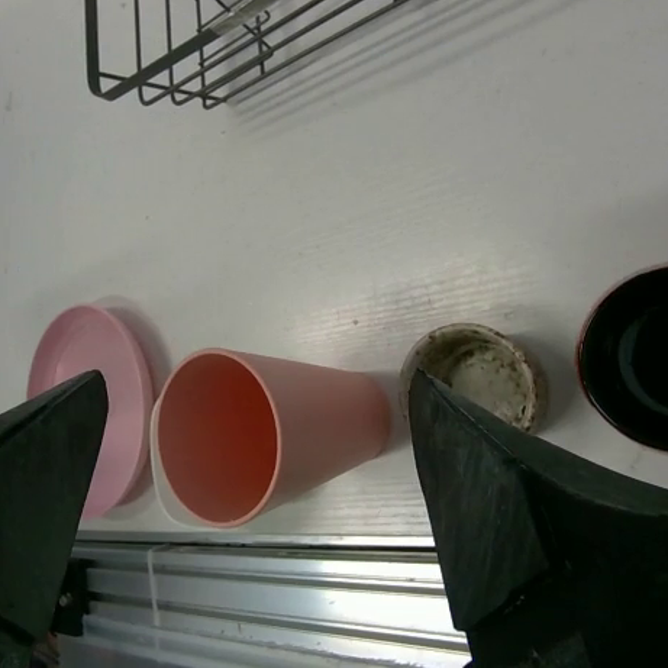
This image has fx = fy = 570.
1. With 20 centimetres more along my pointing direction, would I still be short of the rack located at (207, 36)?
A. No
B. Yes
B
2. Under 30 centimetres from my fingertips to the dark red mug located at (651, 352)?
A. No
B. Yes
B
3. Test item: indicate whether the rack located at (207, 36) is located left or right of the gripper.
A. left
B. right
A
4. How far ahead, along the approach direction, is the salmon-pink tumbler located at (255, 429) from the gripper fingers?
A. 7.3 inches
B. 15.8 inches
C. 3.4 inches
C
